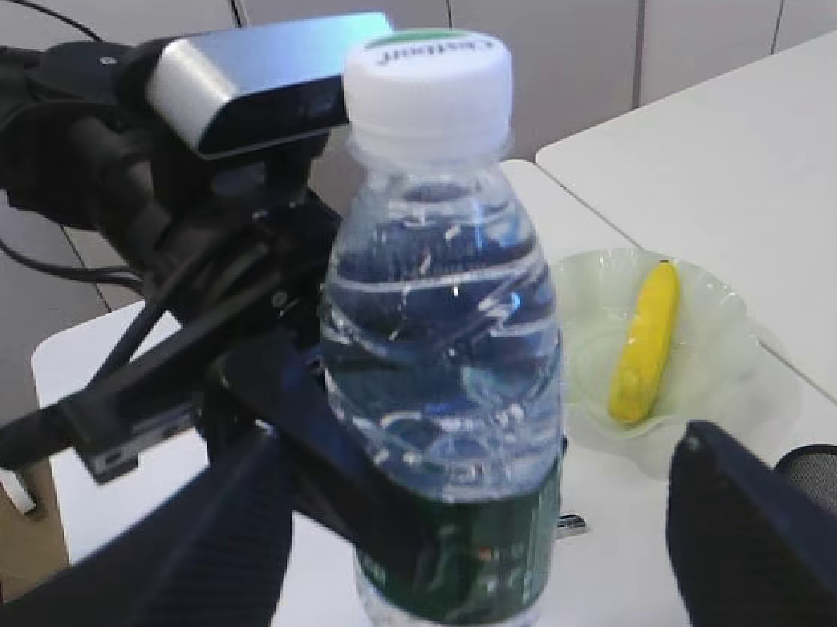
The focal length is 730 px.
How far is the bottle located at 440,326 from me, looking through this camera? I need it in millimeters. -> 188 millimeters.
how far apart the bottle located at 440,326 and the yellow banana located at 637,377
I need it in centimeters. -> 45.5 centimeters.
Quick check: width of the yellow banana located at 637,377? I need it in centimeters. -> 3.8 centimeters.
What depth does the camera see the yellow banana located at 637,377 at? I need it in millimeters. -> 615 millimeters.
